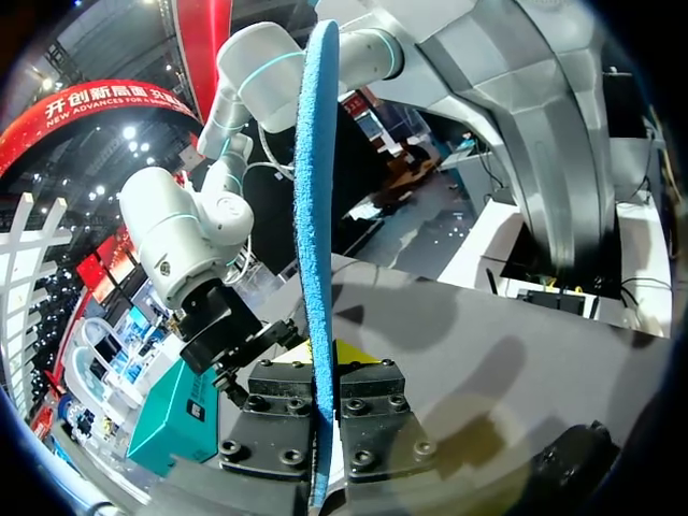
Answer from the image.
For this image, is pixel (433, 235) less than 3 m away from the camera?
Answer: yes
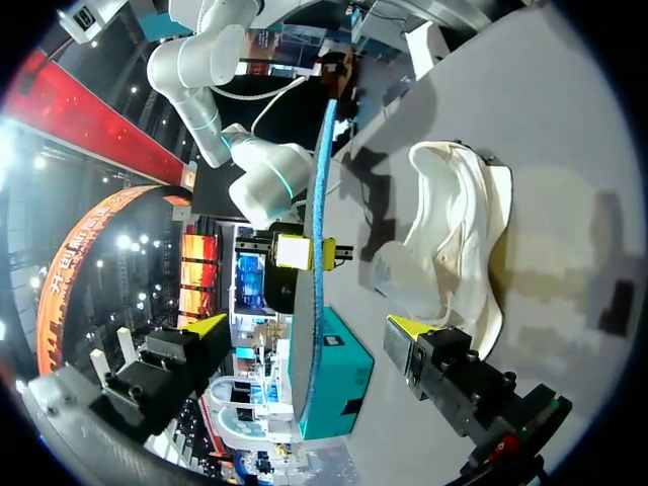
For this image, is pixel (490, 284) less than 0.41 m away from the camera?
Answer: yes
